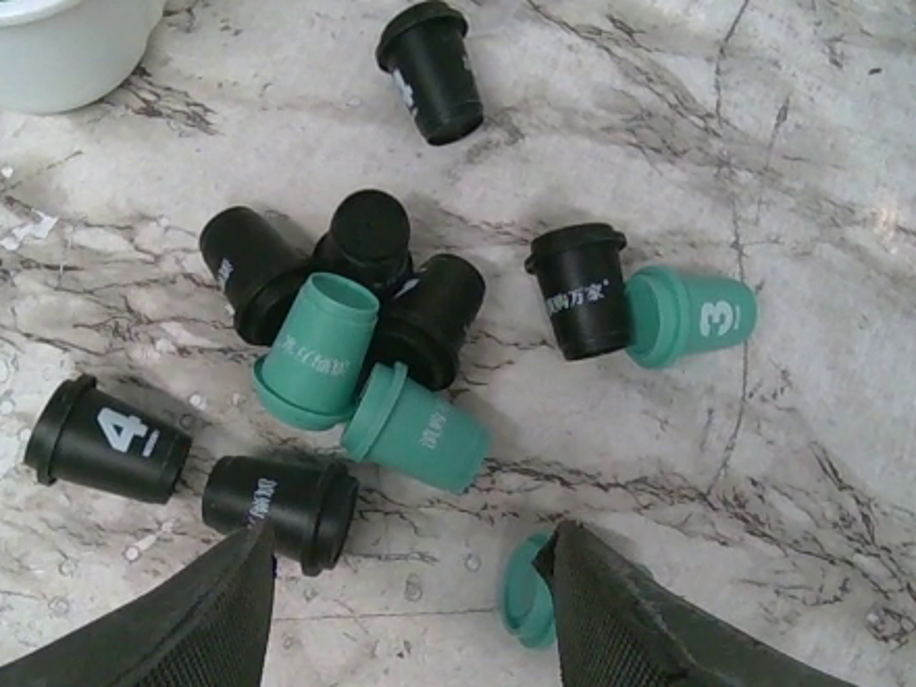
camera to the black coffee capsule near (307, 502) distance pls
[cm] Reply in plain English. That's 25 cm.
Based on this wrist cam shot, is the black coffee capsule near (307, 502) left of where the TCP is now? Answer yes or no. yes
